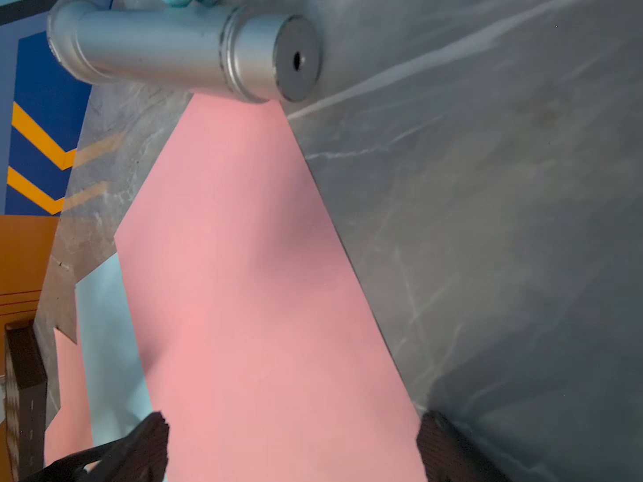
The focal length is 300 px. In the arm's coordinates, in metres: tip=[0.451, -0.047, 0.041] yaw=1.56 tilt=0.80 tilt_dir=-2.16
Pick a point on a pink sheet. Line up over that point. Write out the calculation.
Pink sheet: pixel (278, 392)
Where the gripper would land: (347, 390)
Offset right in the picture ≈ -0.039 m
Offset up in the picture ≈ -0.013 m
Picture right, in the arm's axes = (cos(yaw), sin(yaw)) = (cos(1.56), sin(1.56)) = (0.011, 1.000)
Picture up, in the arm's axes = (-sin(yaw), cos(yaw)) = (-1.000, 0.011)
Move = offset right * picture right + offset up * picture up = -0.039 * (0.011, 1.000) + (-0.013) * (-1.000, 0.011) = (0.013, -0.039) m
New position = tip + move = (0.451, -0.047) + (0.013, -0.039) = (0.464, -0.086) m
Length of the move = sqrt(0.013^2 + (-0.039)^2) = 0.041 m
Lined up before the move (within 0.02 m)? 0.041 >= 0.02, so no
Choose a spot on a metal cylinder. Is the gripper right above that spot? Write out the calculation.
Metal cylinder: pixel (216, 50)
Where the gripper would land: (347, 390)
Offset right in the picture ≈ -0.041 m
Offset up in the picture ≈ 0.124 m
Picture right, in the arm's axes = (cos(yaw), sin(yaw)) = (cos(1.56), sin(1.56)) = (0.011, 1.000)
Picture up, in the arm's axes = (-sin(yaw), cos(yaw)) = (-1.000, 0.011)
Move = offset right * picture right + offset up * picture up = -0.041 * (0.011, 1.000) + 0.124 * (-1.000, 0.011) = (-0.124, -0.040) m
New position = tip + move = (0.451, -0.047) + (-0.124, -0.040) = (0.327, -0.087) m
Length of the move = sqrt((-0.124)^2 + (-0.040)^2) = 0.130 m
Lined up (within 0.02 m)? 0.130 >= 0.02, so no
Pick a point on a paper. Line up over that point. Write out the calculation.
Paper: pixel (119, 396)
Where the gripper would land: (347, 390)
Offset right in the picture ≈ -0.255 m
Offset up in the picture ≈ -0.089 m
Picture right, in the arm's axes = (cos(yaw), sin(yaw)) = (cos(1.56), sin(1.56)) = (0.011, 1.000)
Picture up, in the arm's axes = (-sin(yaw), cos(yaw)) = (-1.000, 0.011)
Move = offset right * picture right + offset up * picture up = -0.255 * (0.011, 1.000) + (-0.089) * (-1.000, 0.011) = (0.086, -0.256) m
New position = tip + move = (0.451, -0.047) + (0.086, -0.256) = (0.537, -0.303) m
Length of the move = sqrt(0.086^2 + (-0.256)^2) = 0.270 m
Lined up before the move (within 0.02 m)? 0.270 >= 0.02, so no
